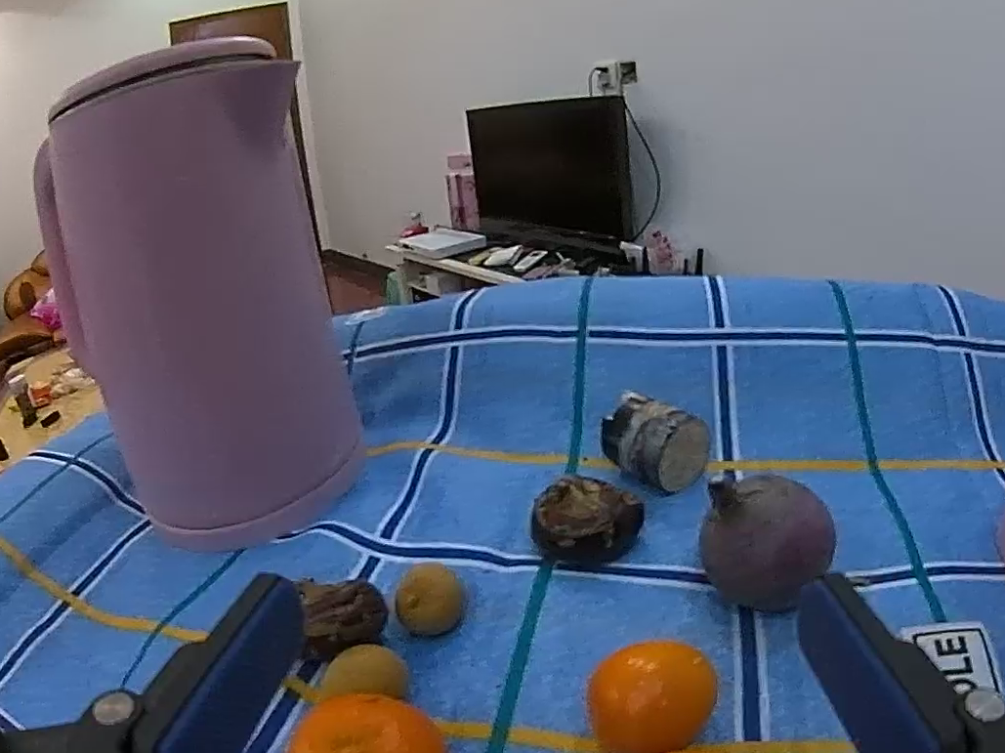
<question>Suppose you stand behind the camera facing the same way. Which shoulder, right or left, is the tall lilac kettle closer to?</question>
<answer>Left.</answer>
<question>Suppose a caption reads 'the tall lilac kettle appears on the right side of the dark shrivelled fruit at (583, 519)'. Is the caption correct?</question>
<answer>No.</answer>
